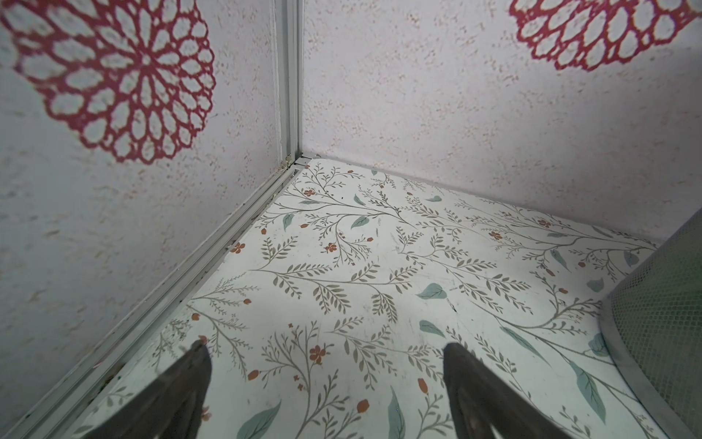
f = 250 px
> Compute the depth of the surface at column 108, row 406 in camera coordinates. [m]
0.168m
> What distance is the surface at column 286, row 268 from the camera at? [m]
0.262m
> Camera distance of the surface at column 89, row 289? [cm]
22.2cm
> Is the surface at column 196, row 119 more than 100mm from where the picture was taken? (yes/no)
Yes
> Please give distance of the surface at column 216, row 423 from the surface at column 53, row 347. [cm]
16.2cm
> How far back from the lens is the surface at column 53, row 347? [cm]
20.4cm
